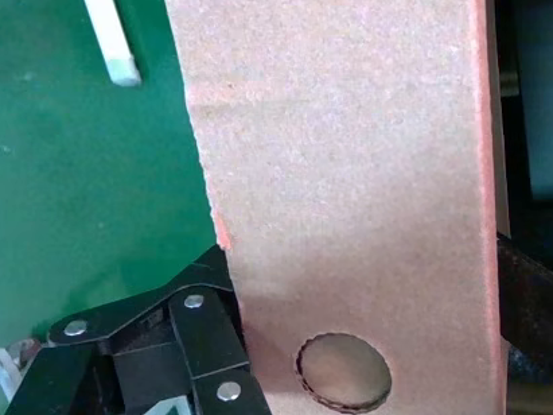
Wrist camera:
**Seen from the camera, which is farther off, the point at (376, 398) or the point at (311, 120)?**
The point at (376, 398).

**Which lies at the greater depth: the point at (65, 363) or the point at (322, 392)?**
The point at (322, 392).

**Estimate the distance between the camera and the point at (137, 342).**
Approximately 12.0 centimeters.

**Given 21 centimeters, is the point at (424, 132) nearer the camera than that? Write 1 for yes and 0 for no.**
1

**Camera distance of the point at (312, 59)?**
Approximately 10.7 centimeters.

